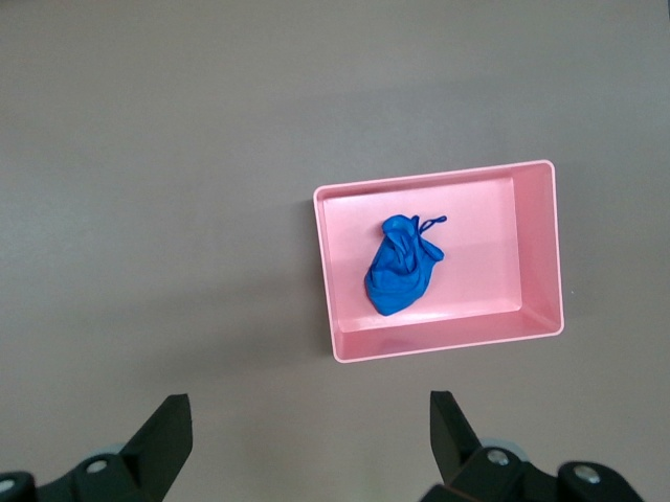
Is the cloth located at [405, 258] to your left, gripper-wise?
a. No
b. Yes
a
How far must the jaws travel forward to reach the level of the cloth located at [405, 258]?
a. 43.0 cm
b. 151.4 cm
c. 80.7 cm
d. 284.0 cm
a
